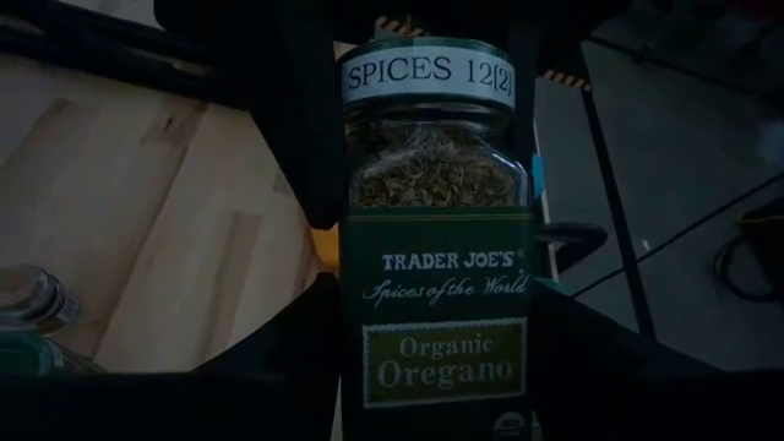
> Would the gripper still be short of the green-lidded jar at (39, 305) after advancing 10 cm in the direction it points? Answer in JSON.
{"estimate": true}
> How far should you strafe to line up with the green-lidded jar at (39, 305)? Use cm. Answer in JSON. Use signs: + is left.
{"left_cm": 25.6}
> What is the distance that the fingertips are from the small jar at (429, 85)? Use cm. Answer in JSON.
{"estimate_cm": 5.4}
